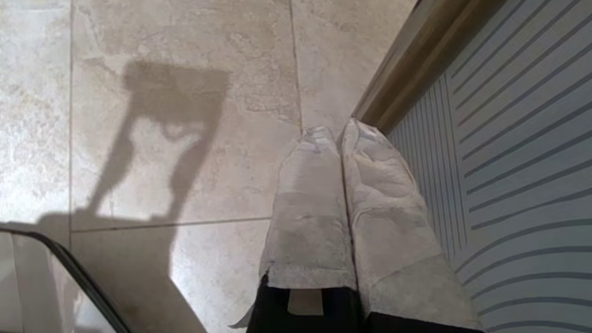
farther from camera (pixel (256, 14) vs pixel (442, 141)): pixel (256, 14)
pixel (55, 226) camera range: 73.7 centimetres
pixel (130, 77) distance to camera: 79.1 centimetres
